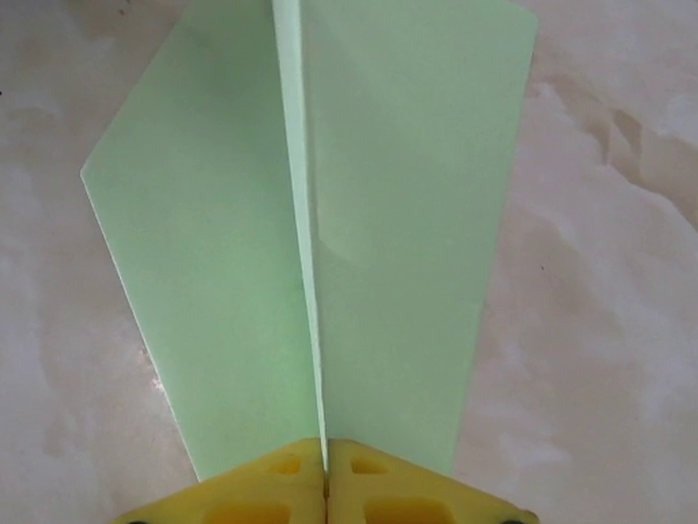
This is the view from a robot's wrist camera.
Prompt: Is the gap between the camera and the point at (x=15, y=8) smaller than 3 inches? Return a boolean.
Response: false

Prompt: Find the depth of the point at (x=641, y=479). In inches, please.
Response: 4.5

Prompt: Identify whichever of the point at (x=588, y=255) and the point at (x=287, y=392) lies farther from the camera.
Response: point at (x=588, y=255)

Prompt: Tell me how far it is between the point at (x=517, y=350) and the point at (x=287, y=392). In inches, please.
Response: 2.1

Prompt: Distance of the point at (x=251, y=59) from the lens? In inches, please.
Response: 5.6

Prompt: Using depth, how far is the point at (x=180, y=146) from the point at (x=15, y=8)? In inches, please.
Response: 2.5

Prompt: How far apart, point to point, are the point at (x=641, y=479) and the point at (x=588, y=255)? In inches, please.
Response: 2.1

Prompt: depth from camera for the point at (x=180, y=146)
In inches, please.
Response: 5.0

